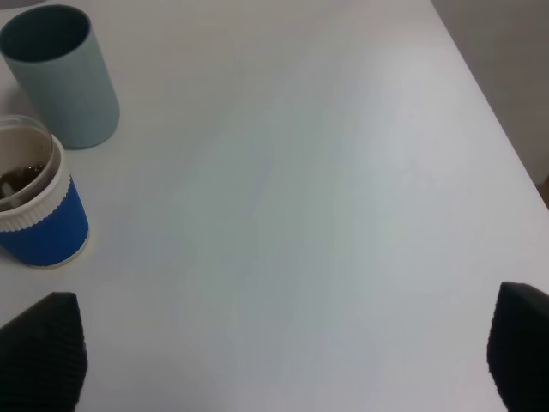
The distance between the lens and the table at (300, 172) is 434 millimeters.
The camera sees the spot at (497, 125) at a depth of 459 millimeters.
As for the spot at (461, 369) and the spot at (354, 251), the farther away is the spot at (354, 251).
The estimated depth of the cup at (42, 215) from the camera is 331 millimeters.
